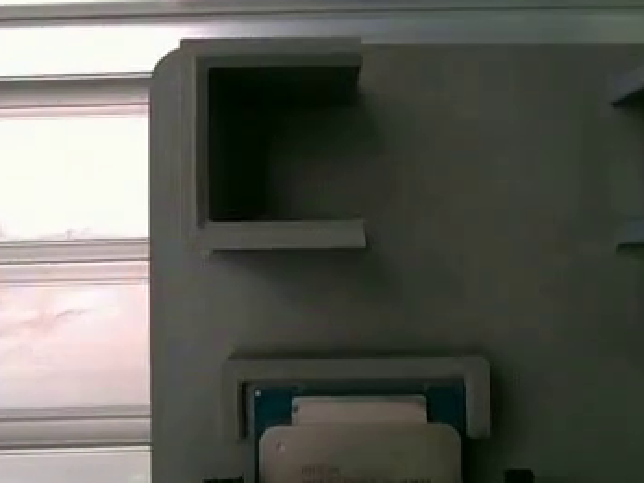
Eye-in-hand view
is pixel 422,235 closer than 300 millimetres to the camera
Return a boolean.
Answer:
true
Guess how far pixel 322,354 is from the lens. Give it in millimeters. Roughly is fine. Just the number.
Answer:
170
Is the gap between the camera and pixel 393,191 smaller than 120 millimetres? Return a boolean.
Answer:
false
Compute the norm of the vector from pixel 569,260 to pixel 393,191. Give it in millimeters. Roughly is fine. Just the number.
Answer:
44
Measure how far pixel 111,361 and pixel 110,84 are from each other. Give it in millimeters. Roughly is fine. Just the number.
Answer:
67
Compute the norm of the vector from pixel 322,354 to pixel 139,267. Give it in millimeters. Roughly is fine. Just the number.
Answer:
49
Find the distance between pixel 569,260 and the camera. Give it in millimeters. Roughly is fine. Just the number.
Answer:
170
